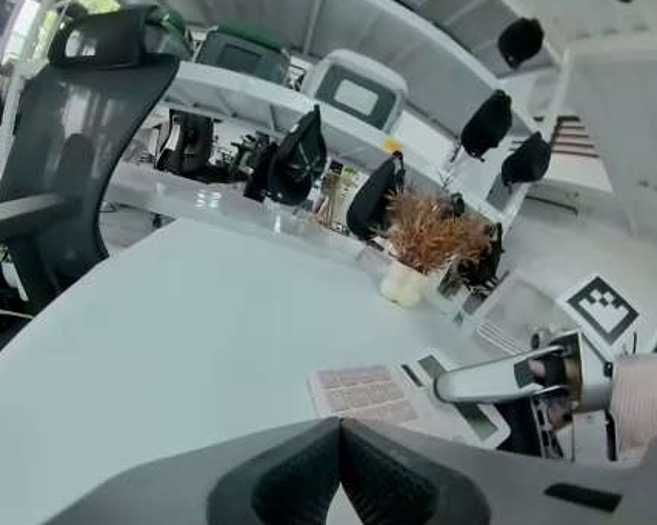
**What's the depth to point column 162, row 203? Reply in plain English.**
Close to 24 in.

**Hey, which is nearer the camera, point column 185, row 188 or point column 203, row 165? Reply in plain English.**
Point column 185, row 188 sits closer.

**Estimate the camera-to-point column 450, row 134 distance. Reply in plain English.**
48 in, roughly.

